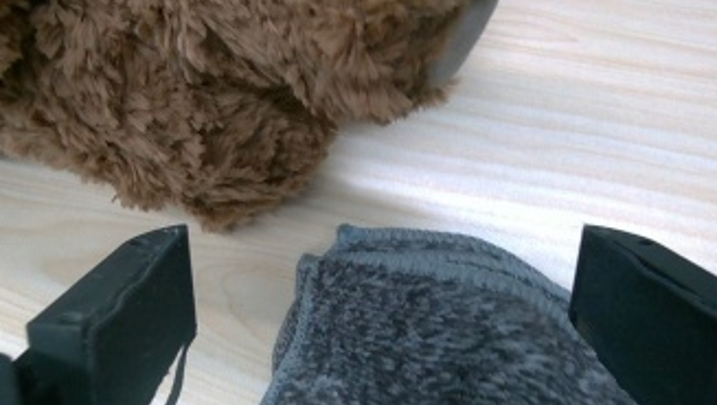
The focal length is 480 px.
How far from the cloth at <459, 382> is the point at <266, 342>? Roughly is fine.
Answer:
Around 0.08m
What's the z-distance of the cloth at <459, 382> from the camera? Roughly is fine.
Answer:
Around 0.16m
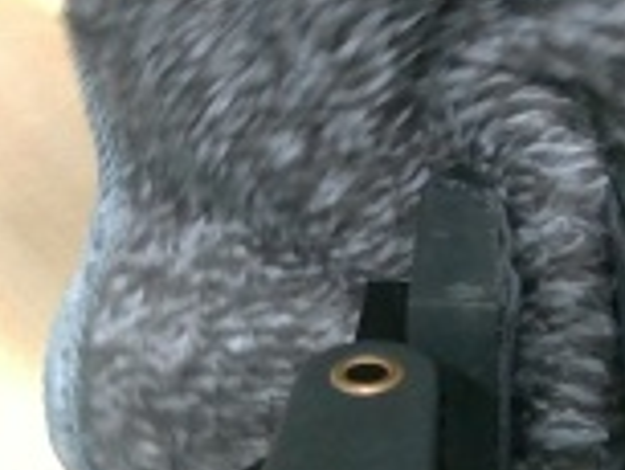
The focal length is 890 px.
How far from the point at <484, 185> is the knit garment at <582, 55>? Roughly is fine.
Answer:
Around 0.02m
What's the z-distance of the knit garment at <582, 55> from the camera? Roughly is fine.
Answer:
Around 0.09m
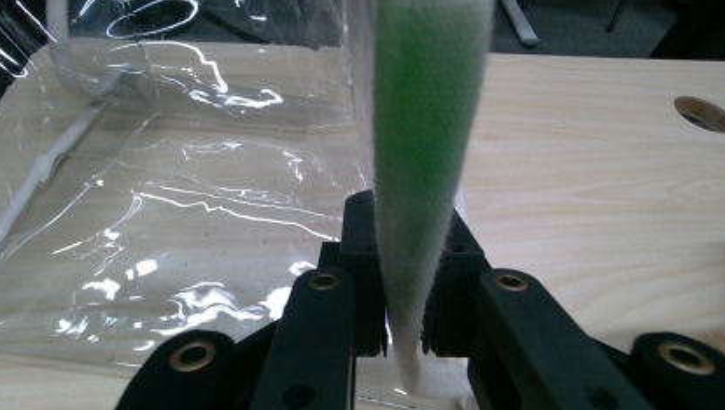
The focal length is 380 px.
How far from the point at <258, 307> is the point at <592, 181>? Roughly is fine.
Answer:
Around 0.24m
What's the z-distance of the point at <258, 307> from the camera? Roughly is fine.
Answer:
Around 0.19m
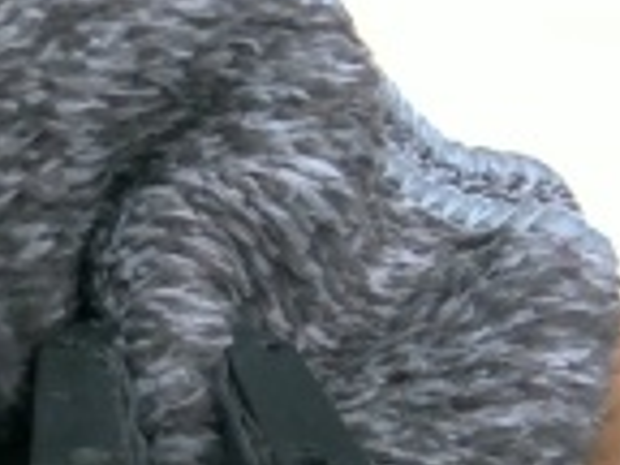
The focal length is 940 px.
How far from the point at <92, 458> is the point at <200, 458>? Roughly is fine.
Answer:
Around 0.02m
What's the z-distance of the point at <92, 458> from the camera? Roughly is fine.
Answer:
Around 0.08m
